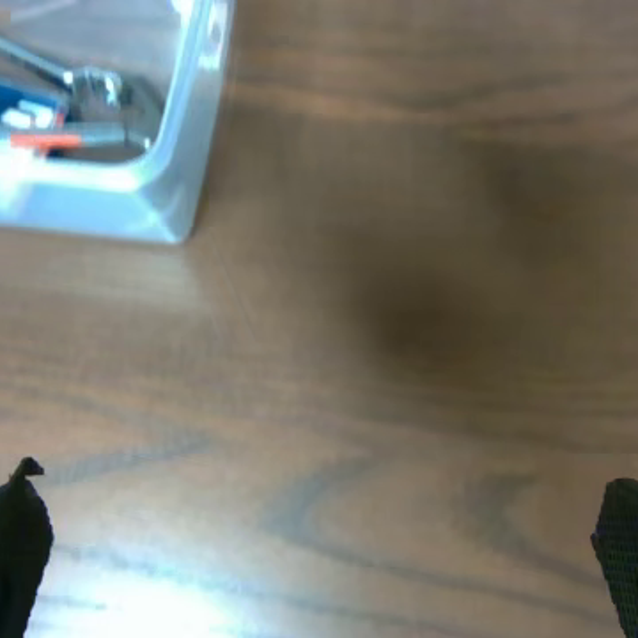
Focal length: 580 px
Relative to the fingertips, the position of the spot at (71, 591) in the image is lower.
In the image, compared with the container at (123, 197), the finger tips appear lower.
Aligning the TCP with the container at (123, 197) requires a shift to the left.
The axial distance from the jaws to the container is 5.9 inches.
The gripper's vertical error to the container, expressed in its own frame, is 0.8 inches up.
